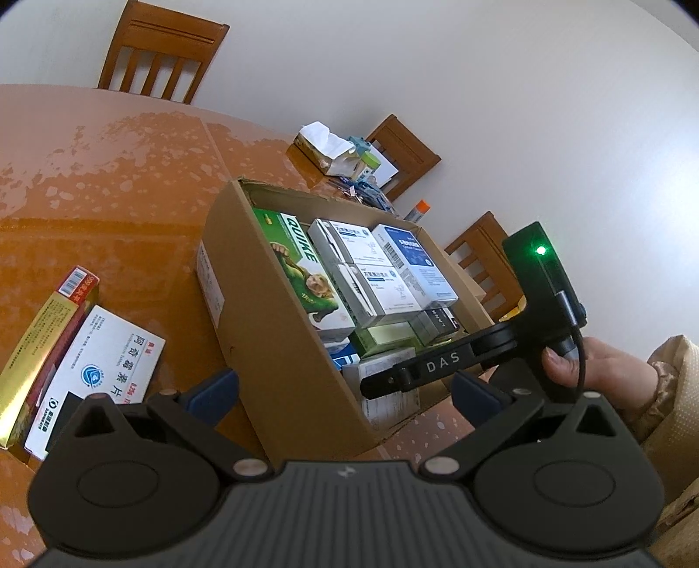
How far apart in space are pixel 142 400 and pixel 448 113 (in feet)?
5.007

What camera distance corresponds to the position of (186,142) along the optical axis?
0.423 metres

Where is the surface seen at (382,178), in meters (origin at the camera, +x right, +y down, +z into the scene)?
(0.165, -0.527, 1.419)

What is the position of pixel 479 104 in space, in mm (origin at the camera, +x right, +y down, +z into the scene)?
(577, -828, 1164)

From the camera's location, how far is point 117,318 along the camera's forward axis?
0.184 meters

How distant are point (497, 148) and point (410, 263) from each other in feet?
3.637

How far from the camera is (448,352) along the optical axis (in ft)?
0.637

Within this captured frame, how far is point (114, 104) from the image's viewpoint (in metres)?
0.363

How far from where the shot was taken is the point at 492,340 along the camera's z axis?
0.194 metres

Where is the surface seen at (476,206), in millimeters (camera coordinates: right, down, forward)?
(535, -360, 1234)

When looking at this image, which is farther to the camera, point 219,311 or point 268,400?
point 219,311

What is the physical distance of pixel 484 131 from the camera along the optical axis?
1.168 metres

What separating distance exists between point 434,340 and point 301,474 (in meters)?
0.322

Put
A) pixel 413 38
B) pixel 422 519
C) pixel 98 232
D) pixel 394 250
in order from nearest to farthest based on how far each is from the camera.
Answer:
pixel 422 519, pixel 98 232, pixel 394 250, pixel 413 38

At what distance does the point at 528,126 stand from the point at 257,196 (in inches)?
50.04

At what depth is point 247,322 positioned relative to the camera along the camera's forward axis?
0.213 m

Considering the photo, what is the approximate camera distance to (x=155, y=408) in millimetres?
79

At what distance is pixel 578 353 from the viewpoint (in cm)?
17.0

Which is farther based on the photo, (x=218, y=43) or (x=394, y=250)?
(x=218, y=43)

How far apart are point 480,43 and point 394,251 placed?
4.807 feet

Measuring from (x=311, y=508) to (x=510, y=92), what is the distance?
1.525 meters

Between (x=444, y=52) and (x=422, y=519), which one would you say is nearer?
(x=422, y=519)

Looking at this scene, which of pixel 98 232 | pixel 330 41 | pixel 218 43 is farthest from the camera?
pixel 330 41
